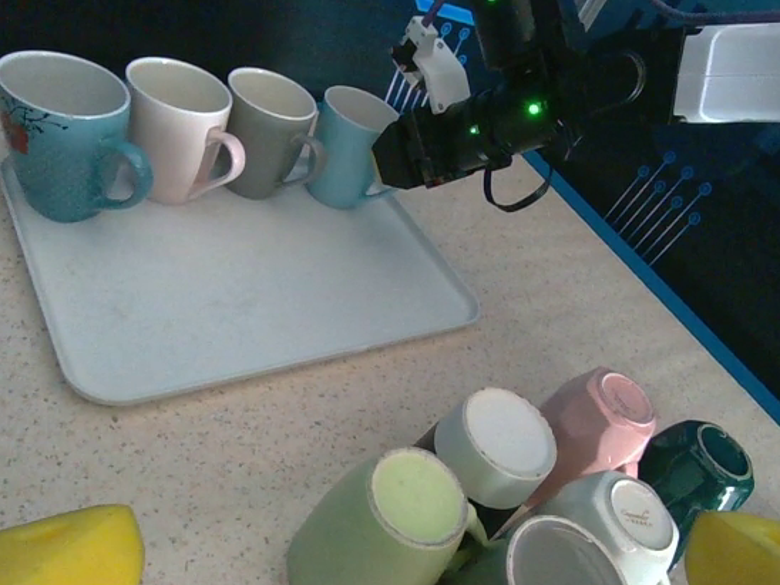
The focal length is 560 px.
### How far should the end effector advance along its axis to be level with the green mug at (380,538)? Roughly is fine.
That'd be 13 cm.

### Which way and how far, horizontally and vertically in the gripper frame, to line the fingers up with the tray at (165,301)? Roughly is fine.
The sideways and vertical offset from the gripper's axis to the tray at (165,301) is 19 cm to the left and 10 cm down.

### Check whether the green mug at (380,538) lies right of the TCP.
no

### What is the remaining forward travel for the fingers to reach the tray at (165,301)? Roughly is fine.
Something like 32 cm.

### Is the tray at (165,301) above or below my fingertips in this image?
The tray at (165,301) appears above the fingertips in the image.

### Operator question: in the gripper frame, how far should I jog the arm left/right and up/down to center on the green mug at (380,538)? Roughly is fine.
Shift 1 cm to the left and 14 cm down.

